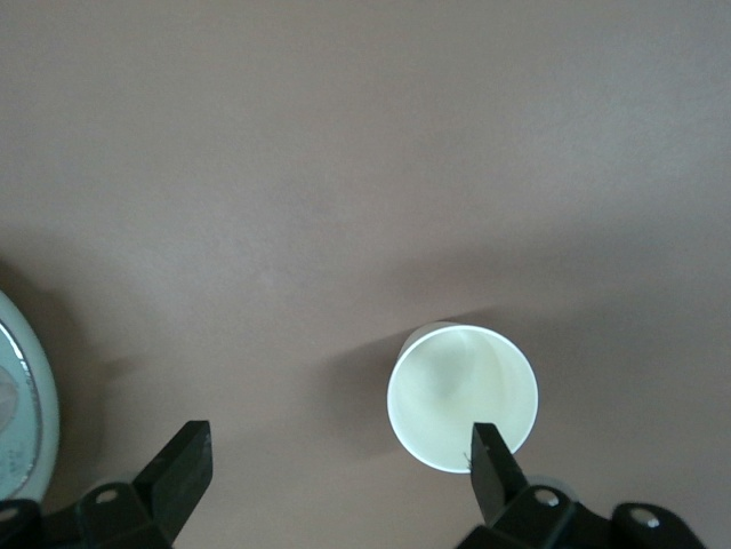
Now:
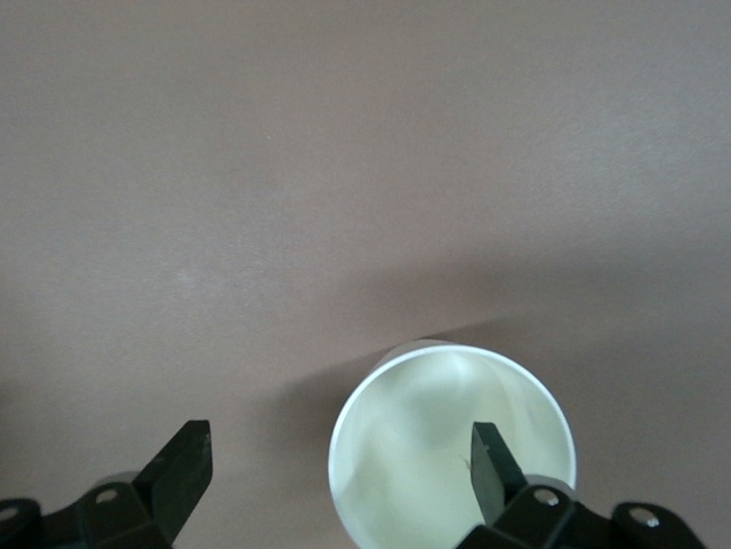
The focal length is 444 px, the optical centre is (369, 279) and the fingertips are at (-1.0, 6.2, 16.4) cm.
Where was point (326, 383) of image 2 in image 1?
[369, 354]
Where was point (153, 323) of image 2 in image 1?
[243, 311]
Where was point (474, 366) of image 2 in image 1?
[476, 340]
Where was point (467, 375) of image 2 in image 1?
[470, 346]
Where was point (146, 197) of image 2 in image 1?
[237, 220]
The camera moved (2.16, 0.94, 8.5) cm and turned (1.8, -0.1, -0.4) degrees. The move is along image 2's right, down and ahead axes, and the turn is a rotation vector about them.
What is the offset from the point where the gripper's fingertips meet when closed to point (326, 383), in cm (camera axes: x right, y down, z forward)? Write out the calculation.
In image 1: (369, 354)
Lens distortion: small
Corrected for the turn = (369, 354) rotated by (-1.8, 0.1, 0.4) degrees = (369, 368)
Parallax in x = 369 - 326 = 43 px
Pixels from centre = 369 - 369 = 0 px
Depth = (focal length * move right - pixels from centre * move ahead) / parallax = (444 * 2.16 - 0 * 8.5) / 43 = (959.04 - 0) / 43 = 959.04 / 43 = 22.3 cm
Right of the camera = (x - centre x) * depth / focal length = (326 - 369) * 22.3 / 444 = -2.2 cm
Down from the camera = (y - centre y) * depth / focal length = (383 - 279) * 22.3 / 444 = 5.2 cm
Offset = (right, down, depth) - fingertips = (-2.2, 5.2, 22.3) - (-1.0, 6.2, 16.4) = (-1.2, -1.0, 5.9) cm
If I closed now, would that point be between the fingertips? no
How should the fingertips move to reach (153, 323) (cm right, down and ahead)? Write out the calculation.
In image 1: (243, 311)
Lens distortion: small
Corrected for the turn = (243, 311) rotated by (-1.8, 0.1, 0.4) degrees = (243, 324)
Parallax in x = 243 - 153 = 90 px
Pixels from centre = 243 - 369 = -126 px
Depth = (focal length * move right - pixels from centre * move ahead) / parallax = (444 * 2.16 - (-126) * 8.5) / 90 = (959.04 - (-1071)) / 90 = 2030.04 / 90 = 22.6 cm
Right of the camera = (x - centre x) * depth / focal length = (153 - 369) * 22.6 / 444 = -11.0 cm
Down from the camera = (y - centre y) * depth / focal length = (323 - 279) * 22.6 / 444 = 2.2 cm
Offset = (right, down, depth) - fingertips = (-11.0, 2.2, 22.6) - (-1.0, 6.2, 16.4) = (-10.0, -4.0, 6.2) cm
If I closed now, would that point be between the fingertips? no
